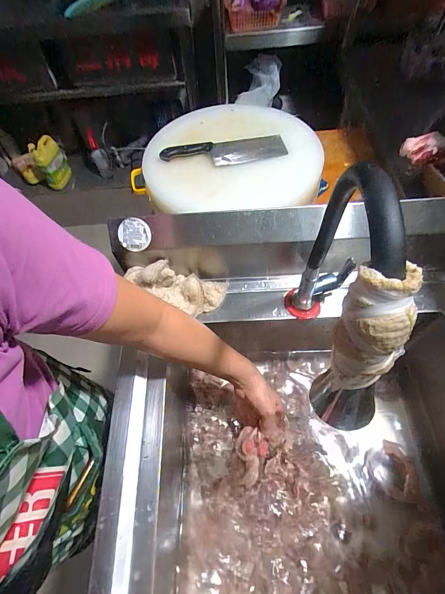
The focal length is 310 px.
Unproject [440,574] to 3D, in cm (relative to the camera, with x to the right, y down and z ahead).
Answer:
(30.9, 39.3, 43.4)

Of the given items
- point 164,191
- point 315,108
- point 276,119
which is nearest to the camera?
point 276,119

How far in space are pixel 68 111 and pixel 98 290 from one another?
125.0 cm

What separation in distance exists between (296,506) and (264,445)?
99 mm

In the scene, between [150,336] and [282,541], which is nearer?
[150,336]

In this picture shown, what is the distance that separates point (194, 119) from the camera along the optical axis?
0.678 meters

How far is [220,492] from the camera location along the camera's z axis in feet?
1.666

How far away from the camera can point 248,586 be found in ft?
1.456

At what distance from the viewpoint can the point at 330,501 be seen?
50.5 centimetres

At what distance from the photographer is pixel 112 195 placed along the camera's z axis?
1.448 m

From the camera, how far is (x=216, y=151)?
0.649 meters

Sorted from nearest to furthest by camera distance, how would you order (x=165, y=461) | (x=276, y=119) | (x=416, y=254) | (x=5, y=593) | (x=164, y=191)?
(x=5, y=593)
(x=416, y=254)
(x=165, y=461)
(x=276, y=119)
(x=164, y=191)

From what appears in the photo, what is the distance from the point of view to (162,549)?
0.453 meters

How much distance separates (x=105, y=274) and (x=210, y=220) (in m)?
0.199

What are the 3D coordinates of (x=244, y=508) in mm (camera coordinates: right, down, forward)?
(35, 341, 492)

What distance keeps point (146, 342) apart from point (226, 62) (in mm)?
972

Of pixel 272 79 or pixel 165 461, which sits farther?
pixel 272 79

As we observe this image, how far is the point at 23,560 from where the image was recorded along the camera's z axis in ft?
1.059

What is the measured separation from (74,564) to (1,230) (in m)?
0.772

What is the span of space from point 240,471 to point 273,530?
0.093m

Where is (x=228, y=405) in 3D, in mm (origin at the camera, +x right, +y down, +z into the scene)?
(12, 206, 584)

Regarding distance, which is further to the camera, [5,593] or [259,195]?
[259,195]

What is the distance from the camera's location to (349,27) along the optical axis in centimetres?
76.5
